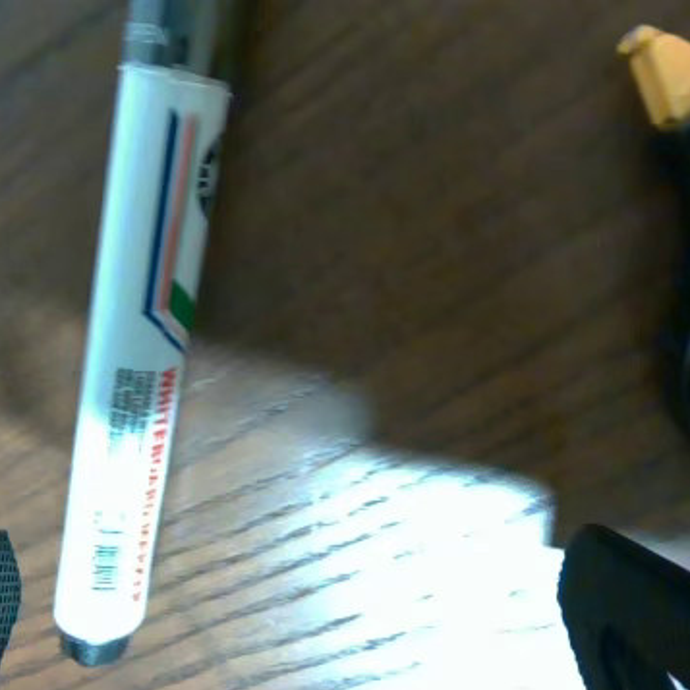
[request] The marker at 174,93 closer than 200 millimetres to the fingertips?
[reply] Yes.
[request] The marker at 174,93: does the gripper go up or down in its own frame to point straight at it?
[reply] Up.
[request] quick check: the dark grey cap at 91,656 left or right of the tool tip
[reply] Left.
